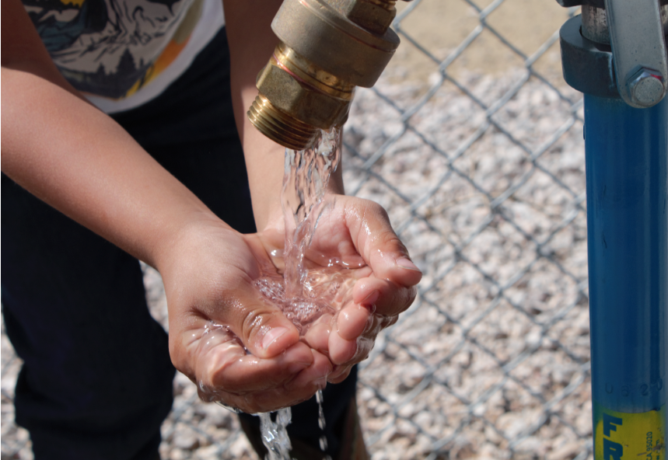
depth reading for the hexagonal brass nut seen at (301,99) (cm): 36
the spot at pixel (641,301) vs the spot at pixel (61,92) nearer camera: spot at pixel (641,301)
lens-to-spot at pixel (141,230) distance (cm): 45
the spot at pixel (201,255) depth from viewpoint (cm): 43
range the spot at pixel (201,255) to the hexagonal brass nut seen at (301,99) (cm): 11
